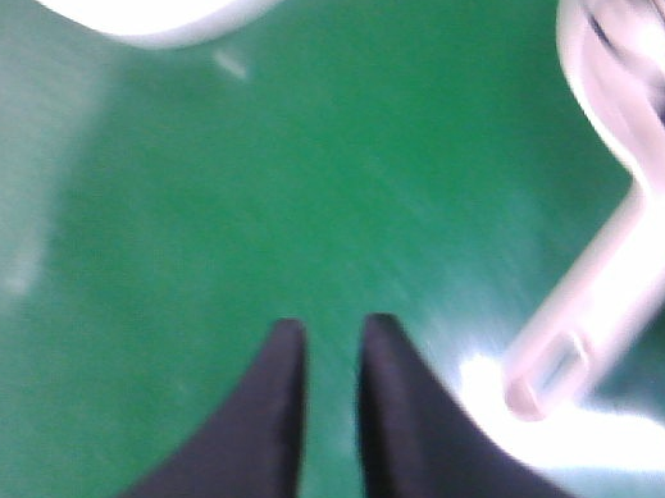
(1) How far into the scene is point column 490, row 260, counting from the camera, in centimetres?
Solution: Roughly 38.6 centimetres from the viewpoint.
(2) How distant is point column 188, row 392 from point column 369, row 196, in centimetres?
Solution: Around 21.9 centimetres, point to point.
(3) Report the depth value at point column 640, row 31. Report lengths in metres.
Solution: Roughly 0.355 metres.
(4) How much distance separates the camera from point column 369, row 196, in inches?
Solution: 17.5 inches.
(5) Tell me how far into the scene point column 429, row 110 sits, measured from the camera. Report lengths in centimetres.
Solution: Around 42.5 centimetres.
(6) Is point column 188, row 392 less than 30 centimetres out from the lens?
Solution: No
